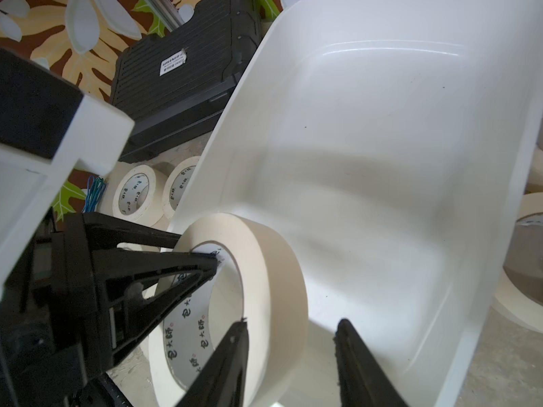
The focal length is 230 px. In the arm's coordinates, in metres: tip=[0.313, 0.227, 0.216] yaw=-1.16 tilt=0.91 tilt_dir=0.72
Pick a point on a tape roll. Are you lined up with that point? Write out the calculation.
Tape roll: at (257, 282)
Going straight down, the gripper lands at: (352, 315)
Error right in the picture ≈ -0.025 m
Error up in the picture ≈ 0.021 m
Picture right, in the arm's axes = (cos(yaw), sin(yaw)) = (cos(-1.16), sin(-1.16)) = (0.399, -0.917)
Picture up, in the arm's axes = (-sin(yaw), cos(yaw)) = (0.917, 0.399)
Move = error right * picture right + error up * picture up = -0.025 * (0.399, -0.917) + 0.021 * (0.917, 0.399) = (0.009, 0.031) m
Goal = tip + move = (0.313, 0.227) + (0.009, 0.031) = (0.322, 0.258) m
Length of the move = sqrt(0.009^2 + 0.031^2) = 0.032 m
Lined up (within 0.02 m)? 0.032 >= 0.02, so no
